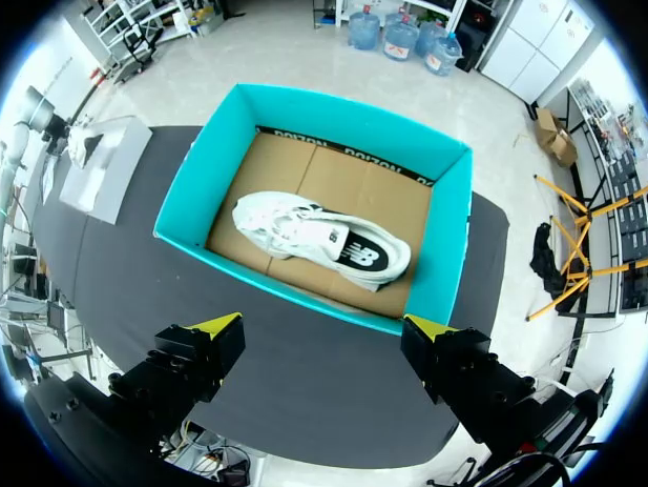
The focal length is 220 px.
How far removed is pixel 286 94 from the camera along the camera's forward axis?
29.5 cm

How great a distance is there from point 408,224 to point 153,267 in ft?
1.789

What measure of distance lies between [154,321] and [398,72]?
86.53 inches

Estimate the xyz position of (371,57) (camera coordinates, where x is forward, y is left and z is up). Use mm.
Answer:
(1448, -424, 1668)

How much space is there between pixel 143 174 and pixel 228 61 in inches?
77.12

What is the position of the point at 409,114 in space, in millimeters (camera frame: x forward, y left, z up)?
(1331, -616, 933)

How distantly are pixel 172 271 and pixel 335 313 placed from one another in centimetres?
36.9

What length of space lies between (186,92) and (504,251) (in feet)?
8.081

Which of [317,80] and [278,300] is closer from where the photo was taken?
[278,300]

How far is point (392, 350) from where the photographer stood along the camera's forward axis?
1.191ft

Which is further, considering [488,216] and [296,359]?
[488,216]

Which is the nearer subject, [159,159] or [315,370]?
[315,370]

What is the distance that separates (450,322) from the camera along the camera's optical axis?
1.211ft

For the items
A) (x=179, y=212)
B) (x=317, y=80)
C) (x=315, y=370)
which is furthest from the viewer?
(x=317, y=80)

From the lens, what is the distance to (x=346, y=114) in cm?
30.7

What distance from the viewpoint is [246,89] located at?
0.297m

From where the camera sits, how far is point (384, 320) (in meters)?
0.308

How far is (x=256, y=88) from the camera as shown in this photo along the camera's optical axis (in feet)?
0.958

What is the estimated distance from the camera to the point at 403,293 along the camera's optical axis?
1.224ft

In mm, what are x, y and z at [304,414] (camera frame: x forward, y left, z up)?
(342, 39, -338)

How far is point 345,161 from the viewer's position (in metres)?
0.417

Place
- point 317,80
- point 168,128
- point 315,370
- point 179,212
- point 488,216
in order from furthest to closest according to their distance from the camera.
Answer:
point 317,80 > point 168,128 > point 488,216 > point 315,370 > point 179,212

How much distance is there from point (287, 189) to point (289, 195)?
0.191 ft
